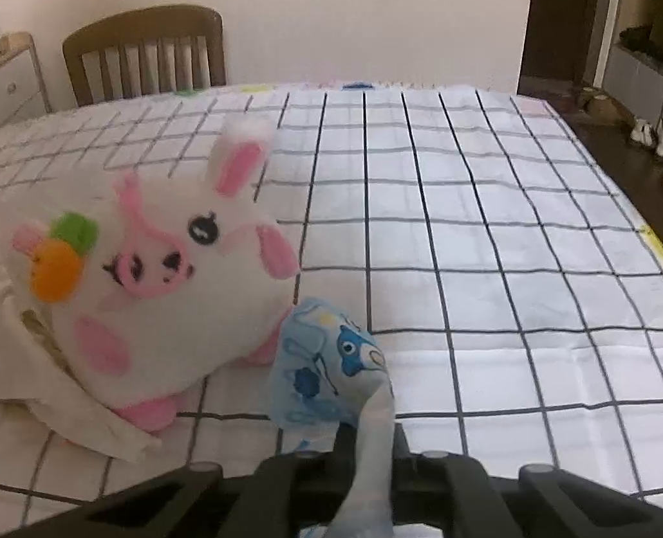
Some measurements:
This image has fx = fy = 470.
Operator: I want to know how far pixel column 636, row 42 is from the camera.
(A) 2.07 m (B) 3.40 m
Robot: (A)
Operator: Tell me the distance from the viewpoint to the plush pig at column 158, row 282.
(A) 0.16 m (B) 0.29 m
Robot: (A)
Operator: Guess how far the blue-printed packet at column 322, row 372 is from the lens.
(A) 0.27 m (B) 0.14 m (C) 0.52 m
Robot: (B)
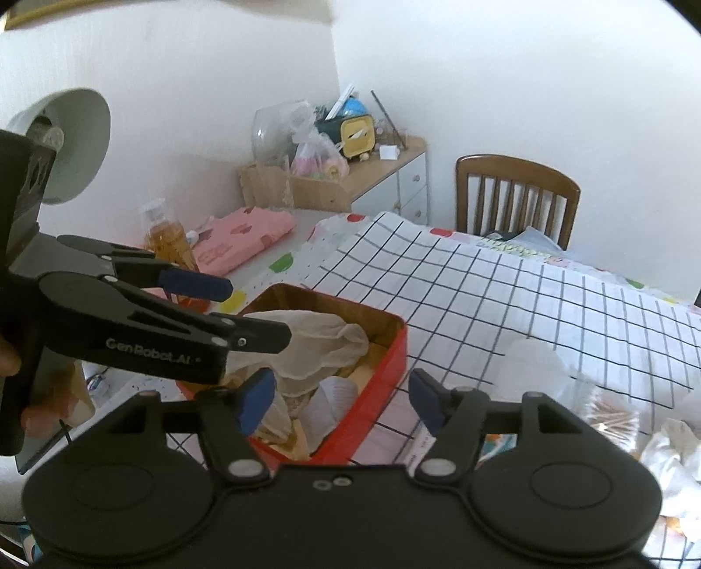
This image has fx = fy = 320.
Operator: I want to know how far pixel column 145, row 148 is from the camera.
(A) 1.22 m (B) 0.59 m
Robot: (B)
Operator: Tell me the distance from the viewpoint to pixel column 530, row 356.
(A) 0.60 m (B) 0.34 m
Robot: (B)
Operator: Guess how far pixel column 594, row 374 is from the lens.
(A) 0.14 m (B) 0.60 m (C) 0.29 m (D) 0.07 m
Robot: (C)
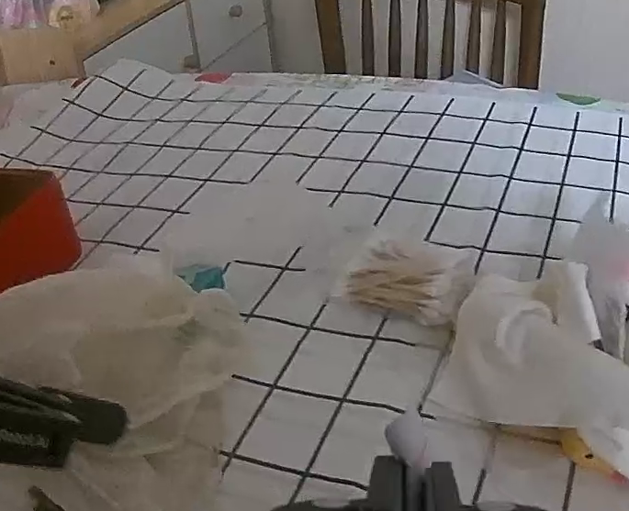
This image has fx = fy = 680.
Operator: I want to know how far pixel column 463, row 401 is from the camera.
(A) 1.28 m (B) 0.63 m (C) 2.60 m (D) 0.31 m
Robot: (D)
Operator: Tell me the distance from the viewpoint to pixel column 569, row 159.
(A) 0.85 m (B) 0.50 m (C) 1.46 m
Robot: (B)
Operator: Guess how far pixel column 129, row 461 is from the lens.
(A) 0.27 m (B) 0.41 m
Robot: (A)
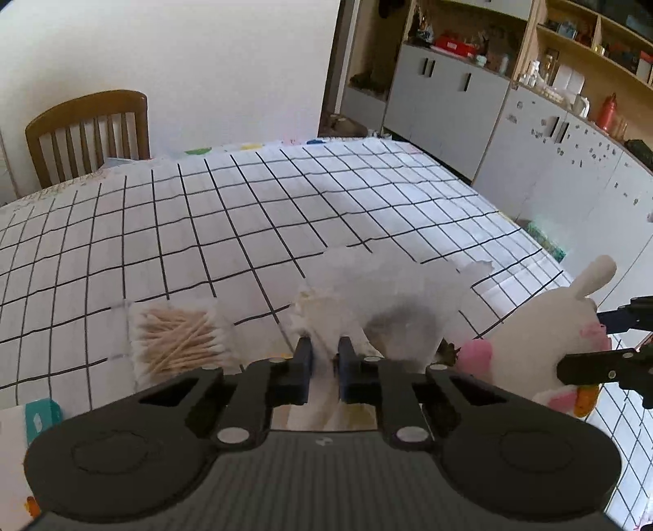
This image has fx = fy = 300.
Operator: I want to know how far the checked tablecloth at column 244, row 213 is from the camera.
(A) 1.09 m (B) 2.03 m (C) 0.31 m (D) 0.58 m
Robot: (C)
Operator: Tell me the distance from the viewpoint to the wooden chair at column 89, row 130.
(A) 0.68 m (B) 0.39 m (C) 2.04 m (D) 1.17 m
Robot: (A)
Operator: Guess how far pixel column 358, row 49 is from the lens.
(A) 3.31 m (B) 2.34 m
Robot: (B)
